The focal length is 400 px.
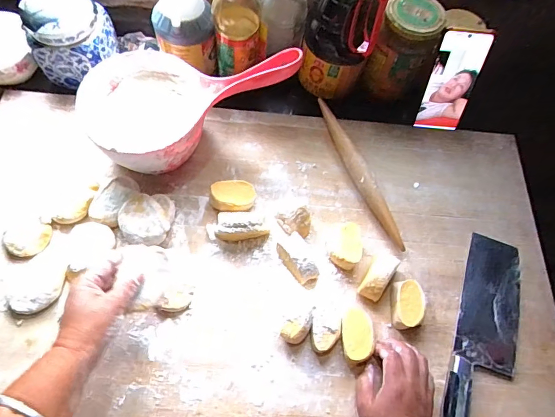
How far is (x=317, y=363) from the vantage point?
0.478 meters

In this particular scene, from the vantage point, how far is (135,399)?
17.77 inches

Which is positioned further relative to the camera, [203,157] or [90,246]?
[203,157]

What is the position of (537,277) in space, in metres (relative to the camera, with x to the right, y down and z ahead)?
(0.339, 0.089, 0.521)

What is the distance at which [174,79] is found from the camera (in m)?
0.557

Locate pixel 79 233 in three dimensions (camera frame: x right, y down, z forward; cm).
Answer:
(-25.4, 3.2, 51.3)

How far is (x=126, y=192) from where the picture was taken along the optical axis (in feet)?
1.748

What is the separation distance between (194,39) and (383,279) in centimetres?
40.5

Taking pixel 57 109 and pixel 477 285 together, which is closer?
pixel 477 285

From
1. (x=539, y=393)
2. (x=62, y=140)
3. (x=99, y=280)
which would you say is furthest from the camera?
(x=62, y=140)

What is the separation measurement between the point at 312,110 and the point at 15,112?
45.8 centimetres

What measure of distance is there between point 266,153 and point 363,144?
14.8cm

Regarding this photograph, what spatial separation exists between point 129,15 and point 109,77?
0.169 meters

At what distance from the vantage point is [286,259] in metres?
0.521

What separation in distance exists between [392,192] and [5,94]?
0.593 metres

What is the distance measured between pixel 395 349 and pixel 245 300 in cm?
18.6

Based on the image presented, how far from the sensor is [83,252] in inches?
19.76

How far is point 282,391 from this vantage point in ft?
1.521

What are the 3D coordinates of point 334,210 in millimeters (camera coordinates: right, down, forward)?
(79, 3, 560)

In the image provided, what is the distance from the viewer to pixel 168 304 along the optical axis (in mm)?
482

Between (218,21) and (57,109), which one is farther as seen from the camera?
(57,109)

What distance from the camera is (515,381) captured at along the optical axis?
47.9 centimetres

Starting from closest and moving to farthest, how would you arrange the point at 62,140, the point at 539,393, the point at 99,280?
the point at 99,280 → the point at 539,393 → the point at 62,140
